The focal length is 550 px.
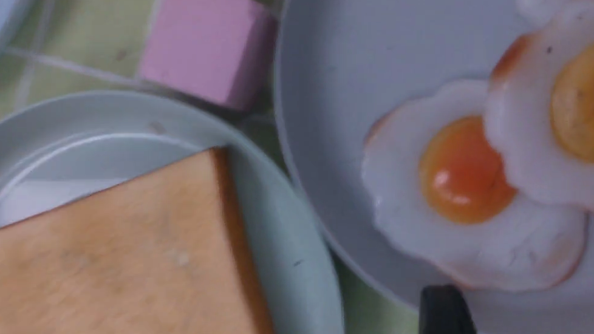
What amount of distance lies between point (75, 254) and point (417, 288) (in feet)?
0.424

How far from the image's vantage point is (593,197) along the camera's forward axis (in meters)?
0.193

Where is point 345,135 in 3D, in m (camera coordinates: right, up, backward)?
(0.019, 0.012, -0.212)

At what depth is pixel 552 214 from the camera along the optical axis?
0.641 feet

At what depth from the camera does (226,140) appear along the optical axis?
20.8 cm

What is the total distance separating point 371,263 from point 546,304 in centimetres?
6.5

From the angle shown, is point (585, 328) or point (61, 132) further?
point (61, 132)

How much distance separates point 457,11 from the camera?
0.206m

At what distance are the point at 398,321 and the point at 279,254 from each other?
5.4 cm

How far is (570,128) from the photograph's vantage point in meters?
0.189

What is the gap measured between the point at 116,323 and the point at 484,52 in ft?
0.557

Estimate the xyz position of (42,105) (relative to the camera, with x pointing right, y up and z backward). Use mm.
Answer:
(-100, 24, -225)

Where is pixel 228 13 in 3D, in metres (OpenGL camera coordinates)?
(-0.023, 0.052, -0.193)

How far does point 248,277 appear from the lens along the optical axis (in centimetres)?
20.8

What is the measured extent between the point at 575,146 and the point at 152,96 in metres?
0.154

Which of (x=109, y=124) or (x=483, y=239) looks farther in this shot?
(x=109, y=124)

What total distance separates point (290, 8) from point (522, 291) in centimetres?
13.2

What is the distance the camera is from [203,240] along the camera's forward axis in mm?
204

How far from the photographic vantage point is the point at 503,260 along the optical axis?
198 millimetres

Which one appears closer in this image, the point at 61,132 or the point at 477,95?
the point at 477,95

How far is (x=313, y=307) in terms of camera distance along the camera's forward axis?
20.9cm
